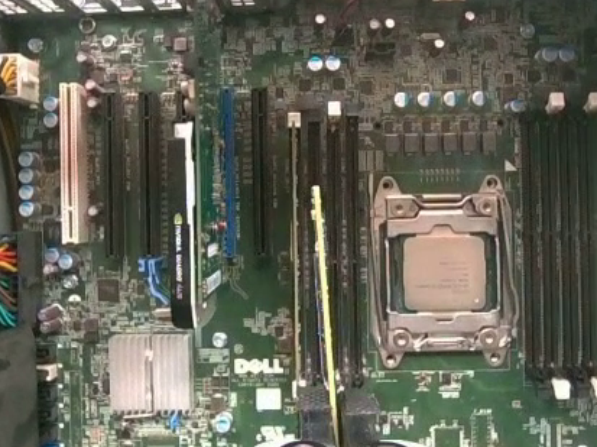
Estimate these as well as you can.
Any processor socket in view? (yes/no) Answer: yes
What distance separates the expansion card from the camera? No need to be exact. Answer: 24 cm
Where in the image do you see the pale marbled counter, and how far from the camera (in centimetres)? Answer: not in the image
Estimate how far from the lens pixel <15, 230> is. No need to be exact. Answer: 32 cm
